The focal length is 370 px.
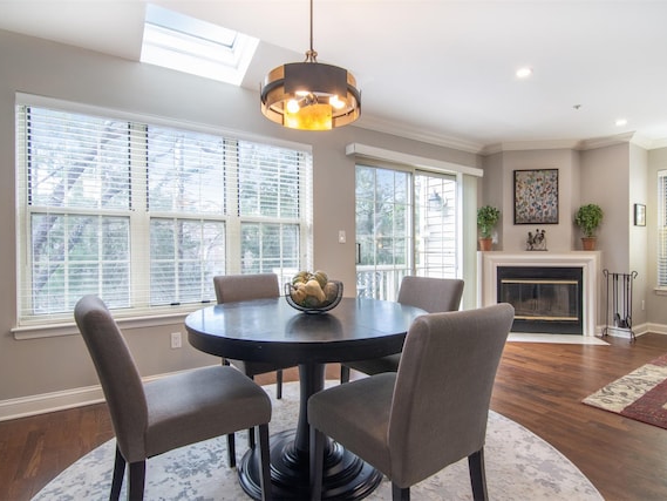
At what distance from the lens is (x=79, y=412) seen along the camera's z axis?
2478 mm

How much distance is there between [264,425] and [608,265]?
15.8 ft

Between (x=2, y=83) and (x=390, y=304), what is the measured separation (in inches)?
108

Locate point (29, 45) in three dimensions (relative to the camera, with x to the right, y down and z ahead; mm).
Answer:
(-1947, -1318, 2431)

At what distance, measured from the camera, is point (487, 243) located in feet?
15.5

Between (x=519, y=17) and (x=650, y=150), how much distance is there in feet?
12.7

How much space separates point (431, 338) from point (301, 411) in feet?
3.54

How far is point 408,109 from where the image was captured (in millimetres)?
3648

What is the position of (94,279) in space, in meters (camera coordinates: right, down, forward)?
(-1.68, 0.21, 2.65)

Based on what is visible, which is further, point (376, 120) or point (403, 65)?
point (376, 120)

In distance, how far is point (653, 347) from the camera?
151 inches

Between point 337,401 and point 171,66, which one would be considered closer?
point 337,401

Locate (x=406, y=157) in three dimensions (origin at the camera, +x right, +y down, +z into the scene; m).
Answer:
(0.81, -1.03, 4.05)

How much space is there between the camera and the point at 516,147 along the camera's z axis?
15.3 feet

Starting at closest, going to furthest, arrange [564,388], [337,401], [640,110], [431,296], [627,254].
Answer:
[337,401] → [431,296] → [564,388] → [640,110] → [627,254]

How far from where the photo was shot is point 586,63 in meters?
2.69

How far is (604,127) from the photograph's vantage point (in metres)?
4.06

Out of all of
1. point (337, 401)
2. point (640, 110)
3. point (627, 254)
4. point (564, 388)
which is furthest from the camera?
point (627, 254)

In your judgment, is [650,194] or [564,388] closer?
[564,388]

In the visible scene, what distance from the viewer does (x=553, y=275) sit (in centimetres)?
444

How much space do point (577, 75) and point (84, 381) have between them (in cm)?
434

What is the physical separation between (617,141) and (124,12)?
5.12 metres

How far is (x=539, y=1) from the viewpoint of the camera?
6.59 feet
